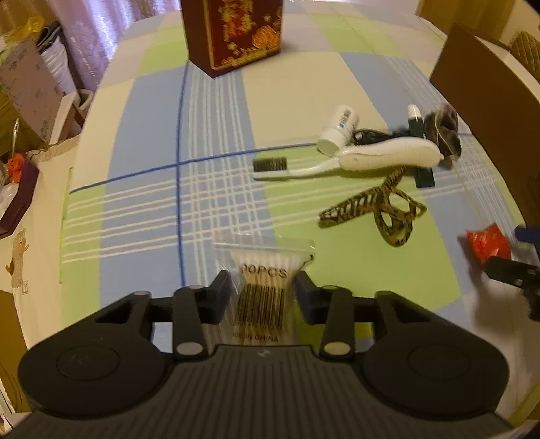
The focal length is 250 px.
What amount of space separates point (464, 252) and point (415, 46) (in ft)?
1.38

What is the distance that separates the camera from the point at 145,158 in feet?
0.72

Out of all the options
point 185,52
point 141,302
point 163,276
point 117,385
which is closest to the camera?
point 117,385

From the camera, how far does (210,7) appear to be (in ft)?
0.59

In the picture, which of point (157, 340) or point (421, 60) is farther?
point (421, 60)

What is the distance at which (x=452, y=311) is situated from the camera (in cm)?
15.8

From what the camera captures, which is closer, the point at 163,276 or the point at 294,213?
the point at 163,276

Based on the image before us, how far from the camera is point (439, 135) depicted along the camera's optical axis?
0.20m

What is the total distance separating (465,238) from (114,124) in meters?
0.39

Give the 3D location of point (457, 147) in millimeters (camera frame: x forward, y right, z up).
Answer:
(193, 195, 69)

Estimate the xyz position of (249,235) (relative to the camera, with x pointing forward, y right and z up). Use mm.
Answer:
(188, -11, -14)

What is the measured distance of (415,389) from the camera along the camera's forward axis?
0.127 ft

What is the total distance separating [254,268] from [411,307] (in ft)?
0.32

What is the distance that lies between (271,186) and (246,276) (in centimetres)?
8.6

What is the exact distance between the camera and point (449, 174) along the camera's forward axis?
0.714 ft

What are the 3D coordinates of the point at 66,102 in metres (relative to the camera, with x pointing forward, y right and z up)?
(0.795, -0.903, 0.519)

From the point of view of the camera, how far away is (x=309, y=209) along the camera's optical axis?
0.20m

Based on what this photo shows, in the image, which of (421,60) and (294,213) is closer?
(294,213)

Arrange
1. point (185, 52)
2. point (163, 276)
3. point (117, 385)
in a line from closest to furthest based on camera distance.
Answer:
point (117, 385), point (163, 276), point (185, 52)

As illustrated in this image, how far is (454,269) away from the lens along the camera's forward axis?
17.3 cm

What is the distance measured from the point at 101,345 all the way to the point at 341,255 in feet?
0.55

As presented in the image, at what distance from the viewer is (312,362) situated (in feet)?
0.18

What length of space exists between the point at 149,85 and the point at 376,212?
0.30 meters
